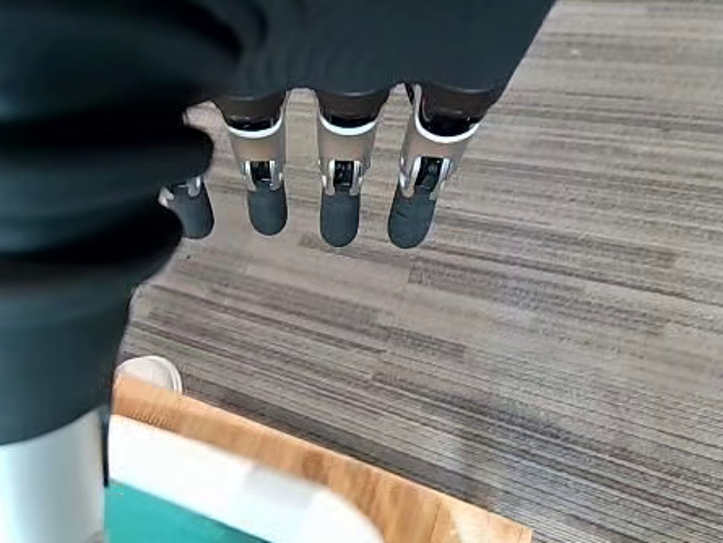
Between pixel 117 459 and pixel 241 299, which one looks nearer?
pixel 117 459

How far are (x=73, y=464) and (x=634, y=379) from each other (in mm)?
699

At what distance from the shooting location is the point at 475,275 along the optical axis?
74.9cm

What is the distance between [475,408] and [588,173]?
37.5 cm

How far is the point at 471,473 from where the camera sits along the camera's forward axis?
2.061ft

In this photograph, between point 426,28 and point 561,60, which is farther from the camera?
point 561,60

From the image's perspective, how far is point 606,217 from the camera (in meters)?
0.748

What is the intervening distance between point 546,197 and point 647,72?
0.245 meters

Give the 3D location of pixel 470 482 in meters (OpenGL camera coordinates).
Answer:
(0.135, -0.261, -0.625)

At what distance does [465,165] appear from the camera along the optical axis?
0.839 m

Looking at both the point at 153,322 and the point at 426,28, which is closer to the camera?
the point at 426,28

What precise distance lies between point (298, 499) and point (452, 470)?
54.7cm

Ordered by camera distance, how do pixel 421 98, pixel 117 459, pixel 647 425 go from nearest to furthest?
1. pixel 421 98
2. pixel 117 459
3. pixel 647 425

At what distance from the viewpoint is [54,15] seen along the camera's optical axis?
3.7cm

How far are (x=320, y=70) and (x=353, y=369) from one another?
2.207 ft

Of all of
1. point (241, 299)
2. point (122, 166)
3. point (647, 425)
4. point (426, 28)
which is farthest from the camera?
point (241, 299)

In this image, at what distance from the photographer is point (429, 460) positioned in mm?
645

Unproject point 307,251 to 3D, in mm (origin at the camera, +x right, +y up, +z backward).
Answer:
(-88, 32, -837)

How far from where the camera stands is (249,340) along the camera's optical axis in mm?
788

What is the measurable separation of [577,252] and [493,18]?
71.1 centimetres

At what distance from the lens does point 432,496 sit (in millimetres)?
228

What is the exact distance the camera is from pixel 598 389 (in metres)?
0.646

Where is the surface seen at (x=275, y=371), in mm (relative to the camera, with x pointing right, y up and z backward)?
(-130, -151, -753)
